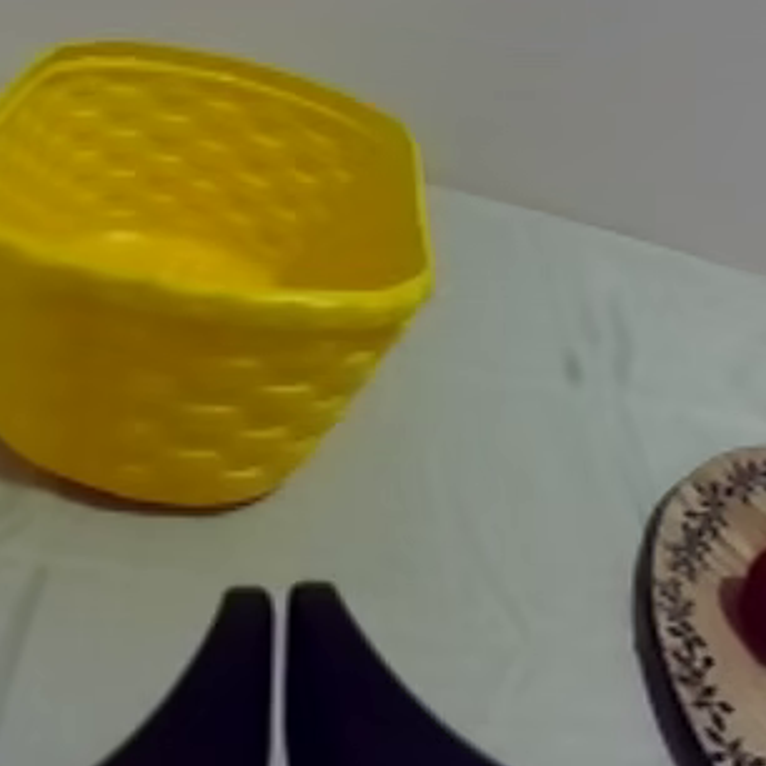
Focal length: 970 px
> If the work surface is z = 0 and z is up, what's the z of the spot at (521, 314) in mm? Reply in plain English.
It's 0 mm up.
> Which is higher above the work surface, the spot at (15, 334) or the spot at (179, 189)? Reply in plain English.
It's the spot at (15, 334).
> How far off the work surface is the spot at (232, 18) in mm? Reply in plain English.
It's 86 mm up.
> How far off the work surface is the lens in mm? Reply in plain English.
The camera is at 280 mm.
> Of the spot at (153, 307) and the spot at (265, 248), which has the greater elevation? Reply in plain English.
It's the spot at (153, 307).
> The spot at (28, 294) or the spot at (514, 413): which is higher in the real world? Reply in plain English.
The spot at (28, 294) is higher.
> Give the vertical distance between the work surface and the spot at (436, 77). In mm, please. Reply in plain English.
Its height is 78 mm.
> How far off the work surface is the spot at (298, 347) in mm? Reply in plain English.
It's 92 mm up.
